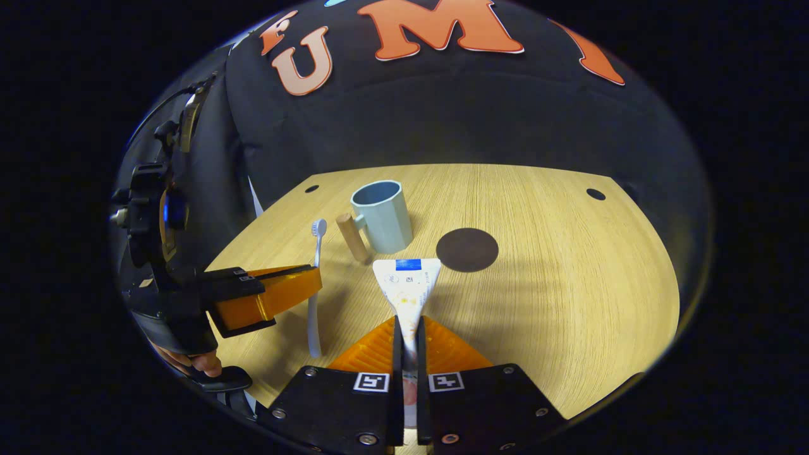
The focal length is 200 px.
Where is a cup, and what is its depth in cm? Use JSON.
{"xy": [371, 210], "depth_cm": 28.2}
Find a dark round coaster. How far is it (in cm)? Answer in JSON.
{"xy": [468, 248], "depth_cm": 30.5}
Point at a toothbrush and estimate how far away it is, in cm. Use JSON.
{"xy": [318, 226], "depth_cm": 23.7}
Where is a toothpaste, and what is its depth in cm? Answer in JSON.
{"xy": [406, 275], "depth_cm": 14.7}
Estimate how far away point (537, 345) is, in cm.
16.1
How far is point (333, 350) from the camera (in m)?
0.212
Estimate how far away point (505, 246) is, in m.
0.291
